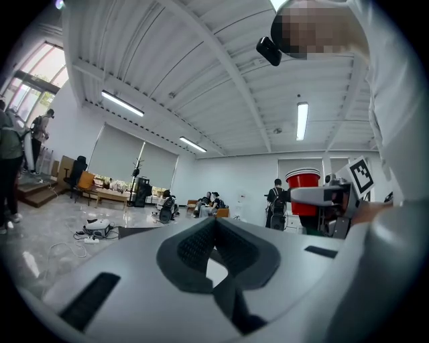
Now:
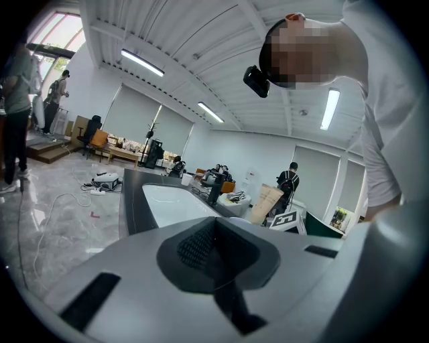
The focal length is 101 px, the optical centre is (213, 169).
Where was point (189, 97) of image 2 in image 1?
[170, 132]
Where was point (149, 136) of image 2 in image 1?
[135, 175]
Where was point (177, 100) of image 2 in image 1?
[160, 135]
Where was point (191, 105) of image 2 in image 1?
[173, 139]
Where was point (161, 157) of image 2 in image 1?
[150, 194]
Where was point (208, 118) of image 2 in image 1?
[192, 149]
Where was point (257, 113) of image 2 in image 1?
[236, 138]
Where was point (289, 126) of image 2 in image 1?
[268, 144]
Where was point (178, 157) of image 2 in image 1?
[167, 191]
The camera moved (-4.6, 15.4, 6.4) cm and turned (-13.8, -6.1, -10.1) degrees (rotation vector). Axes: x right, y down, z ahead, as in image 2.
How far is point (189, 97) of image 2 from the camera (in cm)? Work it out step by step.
Match in image 1: (170, 132)
Lens distortion: too large to triangulate
Depth ≈ 314.9 cm
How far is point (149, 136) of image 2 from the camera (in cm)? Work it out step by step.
Match in image 1: (135, 175)
Lens distortion: too large to triangulate
Depth ≈ 312.8 cm
